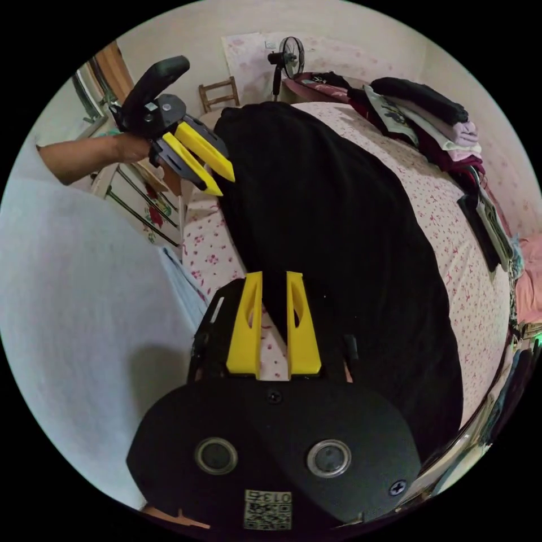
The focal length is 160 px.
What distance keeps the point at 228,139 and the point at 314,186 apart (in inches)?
8.38

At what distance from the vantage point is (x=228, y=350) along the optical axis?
0.216 feet

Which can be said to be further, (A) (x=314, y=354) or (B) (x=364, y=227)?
(B) (x=364, y=227)

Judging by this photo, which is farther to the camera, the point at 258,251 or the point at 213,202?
the point at 213,202

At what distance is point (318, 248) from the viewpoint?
21.3 cm

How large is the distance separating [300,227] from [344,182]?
0.126 m

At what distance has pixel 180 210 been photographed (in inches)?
34.74

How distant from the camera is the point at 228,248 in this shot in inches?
9.63

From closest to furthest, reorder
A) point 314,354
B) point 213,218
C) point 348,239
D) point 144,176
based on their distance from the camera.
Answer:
point 314,354, point 348,239, point 213,218, point 144,176

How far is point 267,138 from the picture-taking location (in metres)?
0.258

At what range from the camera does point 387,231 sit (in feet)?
0.688

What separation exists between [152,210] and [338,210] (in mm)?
788

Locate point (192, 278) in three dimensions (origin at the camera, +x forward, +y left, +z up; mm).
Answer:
(233, 127, -5)

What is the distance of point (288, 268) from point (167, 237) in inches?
29.27

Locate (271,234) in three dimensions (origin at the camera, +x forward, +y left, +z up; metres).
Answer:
(0.222, 0.001, 0.059)

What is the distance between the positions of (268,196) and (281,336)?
0.698ft

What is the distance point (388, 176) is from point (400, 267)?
0.204m

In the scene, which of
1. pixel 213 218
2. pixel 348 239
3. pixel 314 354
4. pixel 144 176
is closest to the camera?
pixel 314 354

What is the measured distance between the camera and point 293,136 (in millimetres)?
259

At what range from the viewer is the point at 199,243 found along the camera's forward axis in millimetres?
251

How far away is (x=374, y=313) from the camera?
0.185 meters

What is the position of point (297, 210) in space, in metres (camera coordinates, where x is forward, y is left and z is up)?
(0.227, -0.038, 0.097)

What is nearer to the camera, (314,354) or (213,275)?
(314,354)
